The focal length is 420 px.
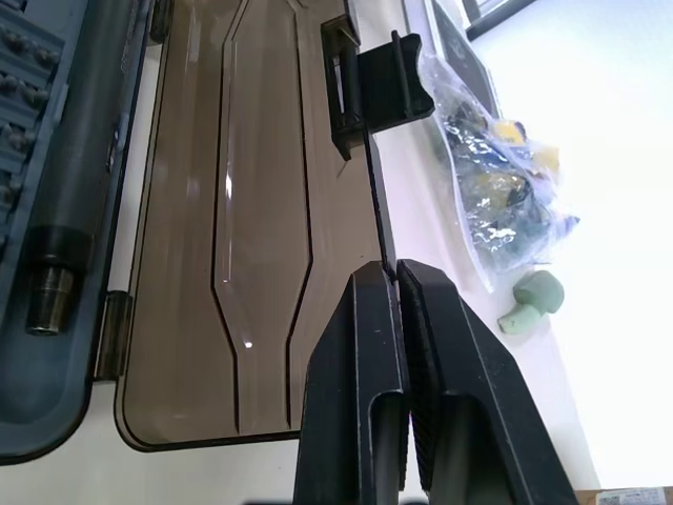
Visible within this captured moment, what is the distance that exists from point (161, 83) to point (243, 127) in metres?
0.055

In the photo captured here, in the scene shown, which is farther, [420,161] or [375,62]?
[420,161]

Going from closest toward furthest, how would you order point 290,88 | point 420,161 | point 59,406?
point 59,406, point 290,88, point 420,161

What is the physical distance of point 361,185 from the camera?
120 mm

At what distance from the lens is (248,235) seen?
5.66 inches

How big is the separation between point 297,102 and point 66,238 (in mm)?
85

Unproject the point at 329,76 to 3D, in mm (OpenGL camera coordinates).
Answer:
(-1, 57, -133)

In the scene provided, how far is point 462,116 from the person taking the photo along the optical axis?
43.5cm

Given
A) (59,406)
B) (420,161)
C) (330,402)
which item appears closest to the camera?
(330,402)

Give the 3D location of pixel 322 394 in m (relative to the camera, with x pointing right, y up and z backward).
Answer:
(-0.002, -0.021, -0.062)

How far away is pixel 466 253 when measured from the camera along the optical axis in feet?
1.388

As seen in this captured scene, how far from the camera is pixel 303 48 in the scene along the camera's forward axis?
0.149 meters

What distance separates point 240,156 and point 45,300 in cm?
7.9

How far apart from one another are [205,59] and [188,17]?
34 mm

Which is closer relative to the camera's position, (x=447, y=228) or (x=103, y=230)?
(x=103, y=230)

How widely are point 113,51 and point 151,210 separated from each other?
67mm

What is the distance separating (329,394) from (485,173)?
41.5 cm

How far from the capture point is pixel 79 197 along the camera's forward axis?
0.426 ft

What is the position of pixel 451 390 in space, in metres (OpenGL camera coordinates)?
(0.017, -0.020, -0.059)

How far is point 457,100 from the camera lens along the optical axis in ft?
1.438

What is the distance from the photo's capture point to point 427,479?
0.069 m

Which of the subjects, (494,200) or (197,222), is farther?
(494,200)

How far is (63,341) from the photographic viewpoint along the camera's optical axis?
0.392ft
